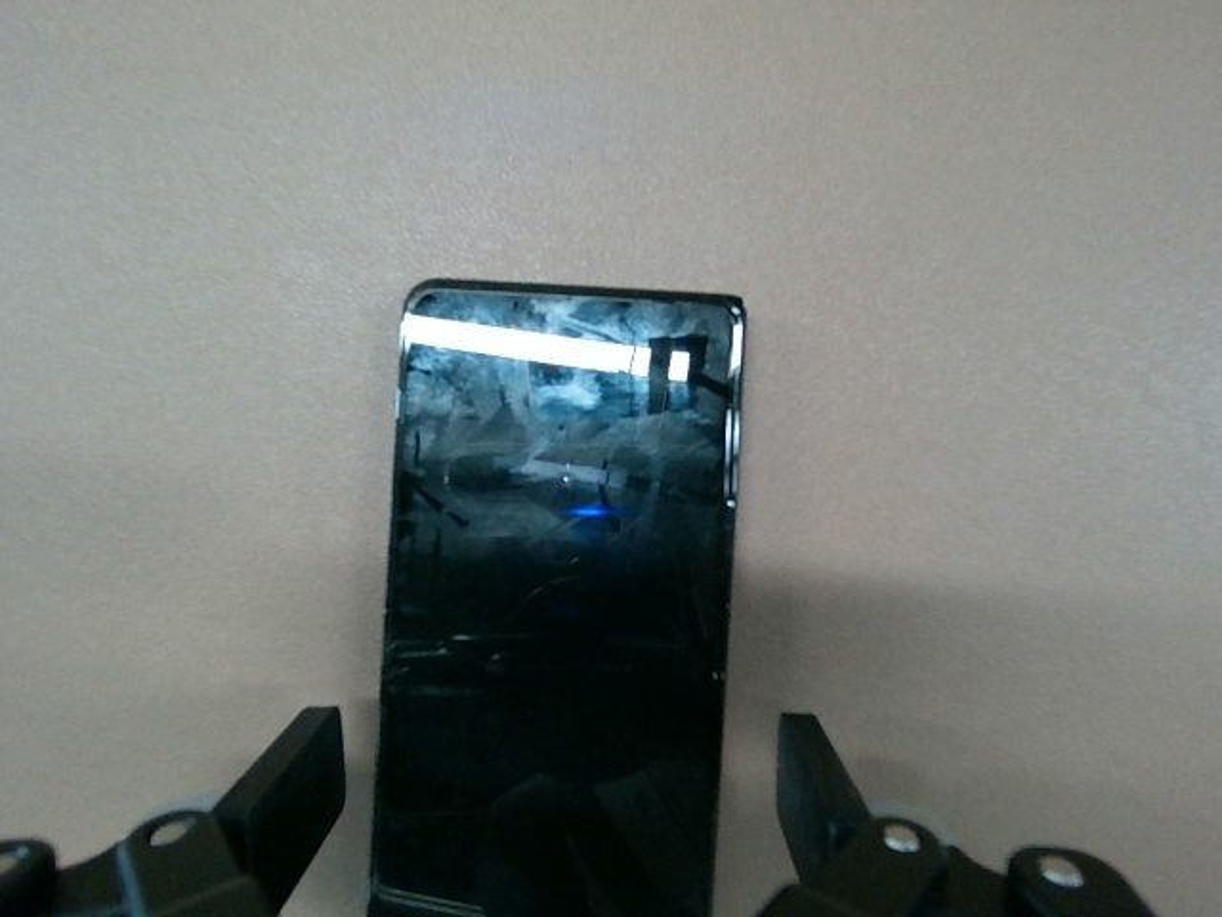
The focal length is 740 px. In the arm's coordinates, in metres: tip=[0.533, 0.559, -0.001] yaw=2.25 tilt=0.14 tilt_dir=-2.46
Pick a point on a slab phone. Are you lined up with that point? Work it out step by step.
Slab phone: at (564, 614)
Going straight down, the gripper lands at: (567, 730)
Gap right in the picture ~ 0.000 m
Gap up in the picture ~ 0.028 m
Picture right, in the arm's axes = (cos(yaw), sin(yaw)) = (cos(2.25), sin(2.25)) = (-0.628, 0.778)
Picture up, in the arm's axes = (-sin(yaw), cos(yaw)) = (-0.778, -0.628)
Move = gap right * picture right + gap up * picture up = 0.000 * (-0.628, 0.778) + 0.028 * (-0.778, -0.628) = (-0.022, -0.018) m
New position = tip + move = (0.533, 0.559) + (-0.022, -0.018) = (0.511, 0.541) m
Distance to move = sqrt((-0.022)**2 + (-0.018)**2) = 0.028 m
Lined up (within 0.02 m)? 0.028 >= 0.02, so no
